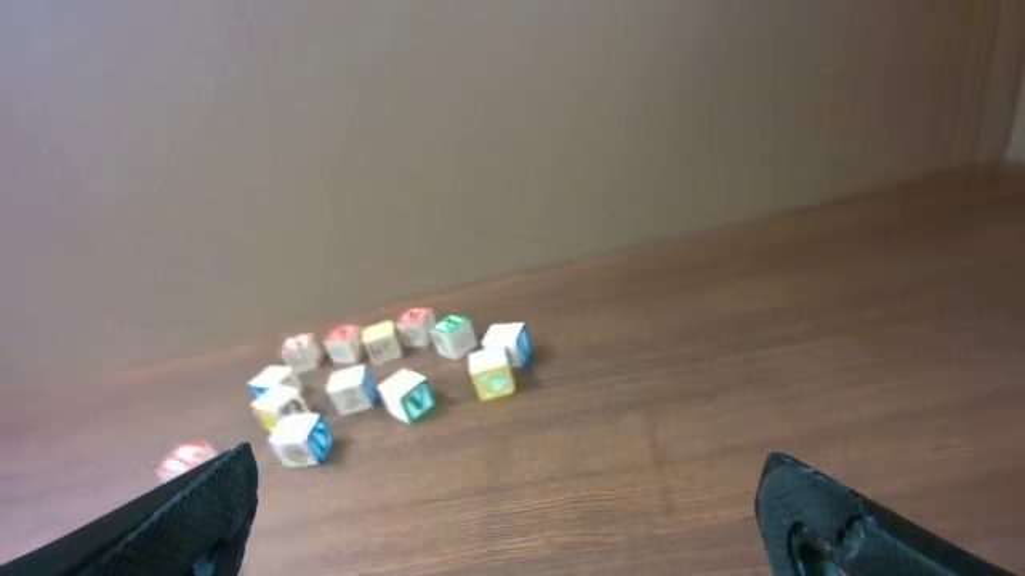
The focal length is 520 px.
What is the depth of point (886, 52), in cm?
52.8
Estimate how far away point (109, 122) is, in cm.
55.4
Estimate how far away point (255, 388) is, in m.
0.493
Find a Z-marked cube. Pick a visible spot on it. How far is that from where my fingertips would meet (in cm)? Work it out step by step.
Where the fingertips would meet: pixel (506, 477), depth ≈ 9.5 cm
Z-marked cube: pixel (300, 439), depth ≈ 40.0 cm
Forward = object depth - fingertip depth = 40.0 - 9.5 = 30.5 cm
Right of the fingertips ≈ -16.0 cm
Down from the fingertips ≈ 8.3 cm
Straight-line distance = √(forward² + right² + down²) = √(30.5² + (-16.0)² + 8.3²) = 35.4 cm
